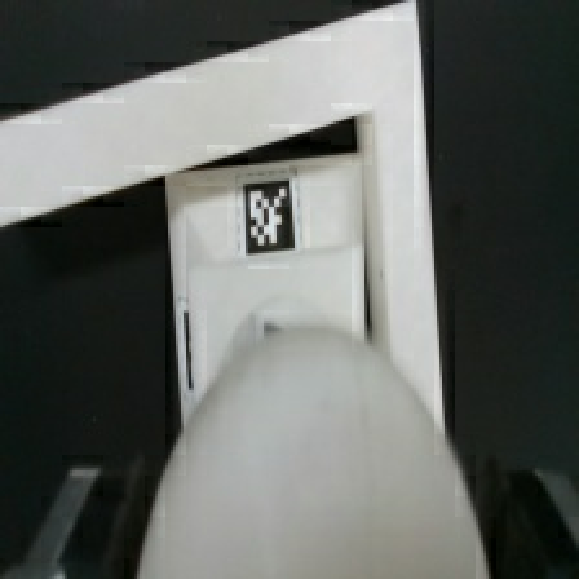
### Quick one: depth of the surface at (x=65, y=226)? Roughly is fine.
Its depth is about 18 cm.

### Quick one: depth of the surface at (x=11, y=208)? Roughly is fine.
Its depth is about 15 cm.

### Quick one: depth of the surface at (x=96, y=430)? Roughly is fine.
Its depth is about 19 cm.

